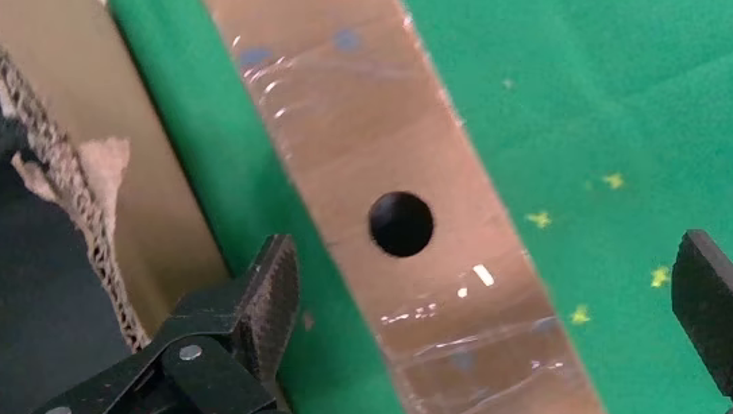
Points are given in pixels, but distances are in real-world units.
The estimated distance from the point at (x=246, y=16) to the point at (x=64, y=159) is 78 millimetres.
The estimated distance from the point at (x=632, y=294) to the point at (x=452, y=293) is 313 millimetres.
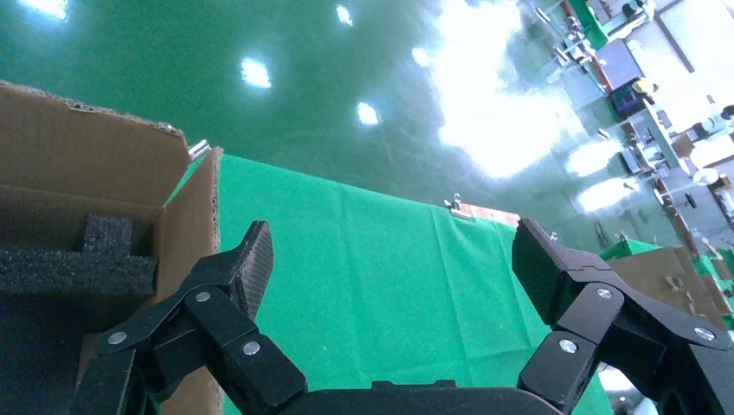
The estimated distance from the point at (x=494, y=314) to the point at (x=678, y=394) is 838 millimetres.
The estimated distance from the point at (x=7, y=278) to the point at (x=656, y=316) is 397 millimetres.
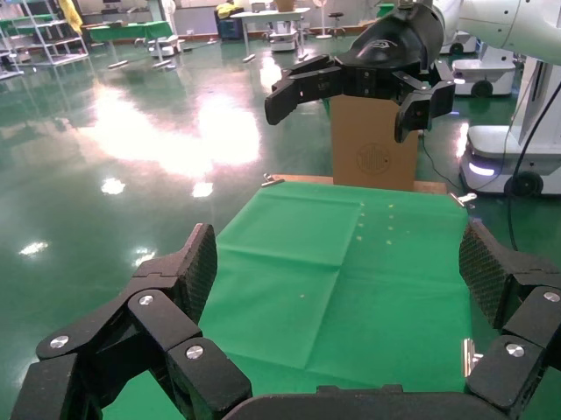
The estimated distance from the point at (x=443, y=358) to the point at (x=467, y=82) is 4446 millimetres.
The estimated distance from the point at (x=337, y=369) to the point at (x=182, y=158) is 2886 millimetres.
